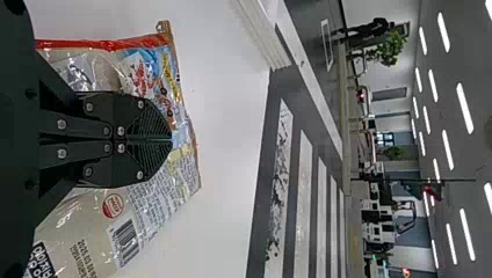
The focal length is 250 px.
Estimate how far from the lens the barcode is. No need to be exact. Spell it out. Two hundred twenty-two millimetres
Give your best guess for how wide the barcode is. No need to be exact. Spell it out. Eighteen millimetres
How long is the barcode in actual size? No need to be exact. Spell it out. Thirty-three millimetres
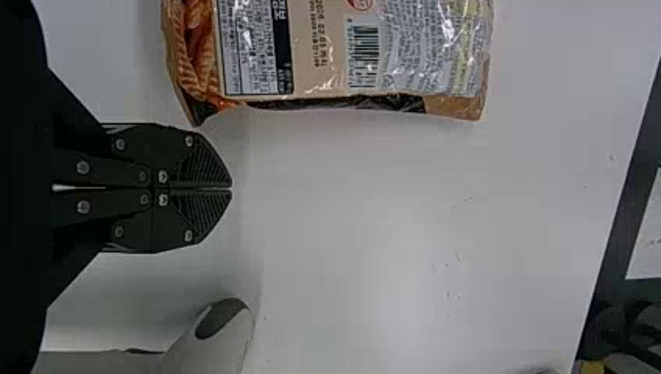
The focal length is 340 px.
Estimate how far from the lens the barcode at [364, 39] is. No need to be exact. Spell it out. One hundred ninety-seven millimetres
